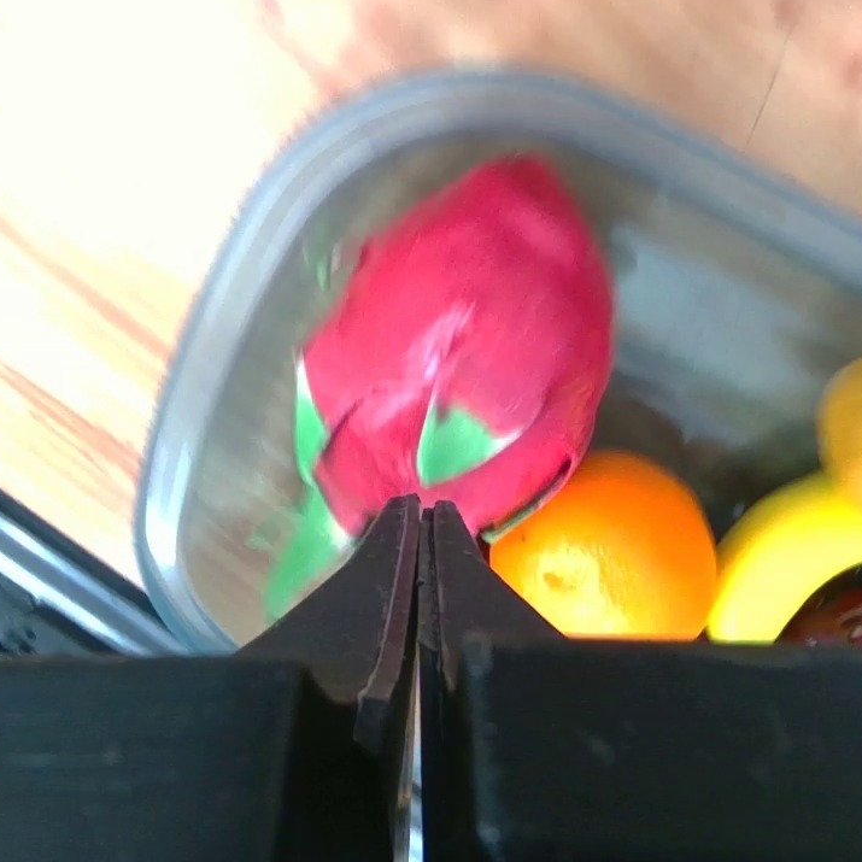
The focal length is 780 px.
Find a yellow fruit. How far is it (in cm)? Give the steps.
Position in the image: (804, 534)
Edges: (744, 515), (807, 597)
Apparent size = sqrt((807 - 744)^2 + (597 - 515)^2) = 103 px
Physical size: about 3.2 cm
Depth = focal length * physical size / apparent size = 780 * 3.2 / 103 = 24.2 cm
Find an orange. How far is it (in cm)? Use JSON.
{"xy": [605, 558], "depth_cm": 23.2}
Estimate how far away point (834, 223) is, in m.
0.259
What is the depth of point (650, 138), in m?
0.254
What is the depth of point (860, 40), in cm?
23.2
